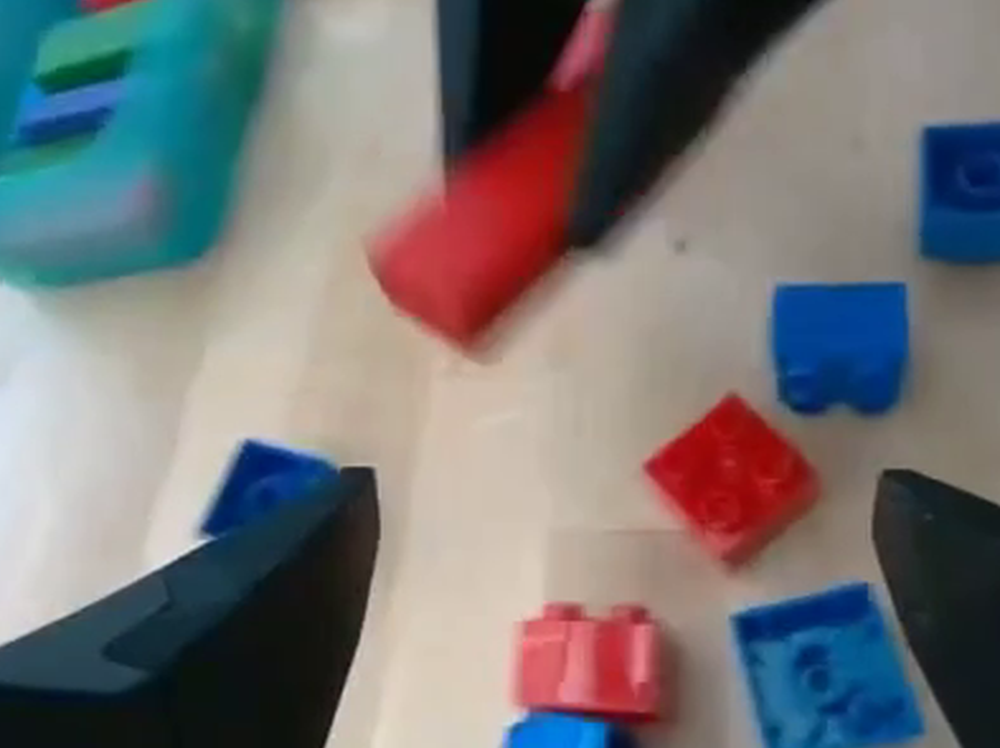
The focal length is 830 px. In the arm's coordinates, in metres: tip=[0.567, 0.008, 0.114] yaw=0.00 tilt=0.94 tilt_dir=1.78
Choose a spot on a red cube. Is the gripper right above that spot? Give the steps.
Red cube: at (737, 480)
Going straight down, the gripper lands at: (718, 685)
Offset right in the picture ≈ 0.011 m
Offset up in the picture ≈ 0.044 m
Picture right, in the arm's axes = (cos(yaw), sin(yaw)) = (cos(0.00), sin(0.00)) = (1.000, 0.000)
Picture up, in the arm's axes = (-sin(yaw), cos(yaw)) = (0.000, 1.000)
Move = offset right × picture right + offset up × picture up = 0.011 × (1.000, 0.000) + 0.044 × (0.000, 1.000) = (0.011, 0.044) m
Goal = tip + move = (0.567, 0.008) + (0.011, 0.044) = (0.578, 0.052) m
Length of the move = √(0.011² + 0.044²) = 0.045 m
Lined up (within 0.02 m)? 0.045 ≥ 0.02, so no
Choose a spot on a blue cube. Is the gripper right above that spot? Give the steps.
Blue cube: at (838, 325)
Going straight down, the gripper lands at: (718, 685)
Offset right in the picture ≈ 0.041 m
Offset up in the picture ≈ 0.075 m
Picture right, in the arm's axes = (cos(yaw), sin(yaw)) = (cos(0.00), sin(0.00)) = (1.000, 0.000)
Picture up, in the arm's axes = (-sin(yaw), cos(yaw)) = (0.000, 1.000)
Move = offset right × picture right + offset up × picture up = 0.041 × (1.000, 0.000) + 0.075 × (0.000, 1.000) = (0.041, 0.075) m
Goal = tip + move = (0.567, 0.008) + (0.041, 0.075) = (0.608, 0.083) m
Length of the move = √(0.041² + 0.075²) = 0.085 m
Lined up (within 0.02 m)? 0.085 ≥ 0.02, so no
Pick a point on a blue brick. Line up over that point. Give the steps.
Blue brick: at (986, 161)
Going straight down, the gripper lands at: (718, 685)
Offset right in the picture ≈ 0.088 m
Offset up in the picture ≈ 0.124 m
Picture right, in the arm's axes = (cos(yaw), sin(yaw)) = (cos(0.00), sin(0.00)) = (1.000, 0.000)
Picture up, in the arm's axes = (-sin(yaw), cos(yaw)) = (0.000, 1.000)
Move = offset right × picture right + offset up × picture up = 0.088 × (1.000, 0.000) + 0.124 × (0.000, 1.000) = (0.088, 0.124) m
Goal = tip + move = (0.567, 0.008) + (0.088, 0.124) = (0.655, 0.132) m
Length of the move = √(0.088² + 0.124²) = 0.152 m
Lined up already (within 0.02 m)? 0.152 ≥ 0.02, so no
